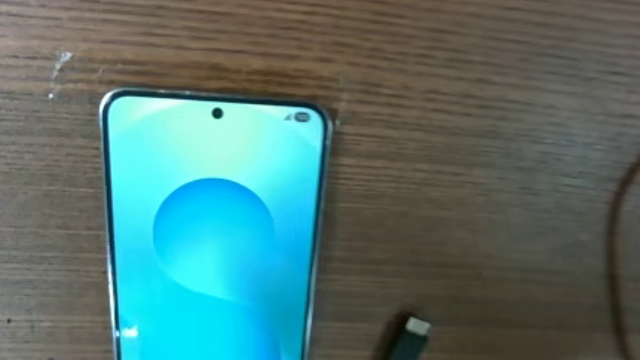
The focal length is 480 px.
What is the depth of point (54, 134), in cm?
15.0
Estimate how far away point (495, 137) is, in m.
0.166
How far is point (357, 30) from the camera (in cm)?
14.9
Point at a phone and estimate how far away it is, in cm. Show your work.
Location: (214, 156)
Edges: (108, 274), (313, 277)
Span in the image = √((313 - 108)² + (277 - 274)²) = 205 px
Real span ≈ 7.0 cm
Depth = focal length · real span / span in the image = 480 · 7.0 / 205 = 16.4 cm
